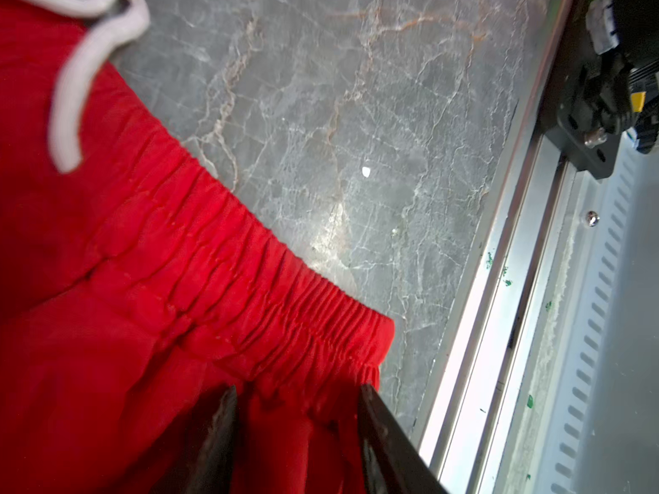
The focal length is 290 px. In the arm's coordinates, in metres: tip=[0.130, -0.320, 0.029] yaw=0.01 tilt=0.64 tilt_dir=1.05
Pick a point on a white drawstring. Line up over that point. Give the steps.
White drawstring: pixel (70, 97)
Going straight down, the gripper lands at: (289, 397)
Offset right in the image ≈ -0.067 m
Offset up in the image ≈ 0.089 m
Image right, in the arm's axes = (cos(yaw), sin(yaw)) = (cos(0.01), sin(0.01)) = (1.000, 0.010)
Image up, in the arm's axes = (-sin(yaw), cos(yaw)) = (-0.010, 1.000)
Move = offset right × image right + offset up × image up = -0.067 × (1.000, 0.010) + 0.089 × (-0.010, 1.000) = (-0.068, 0.088) m
New position = tip + move = (0.130, -0.320) + (-0.068, 0.088) = (0.062, -0.232) m
Distance to move = √((-0.068)² + 0.088²) = 0.111 m
Lined up before the move (within 0.02 m)? 0.111 ≥ 0.02, so no
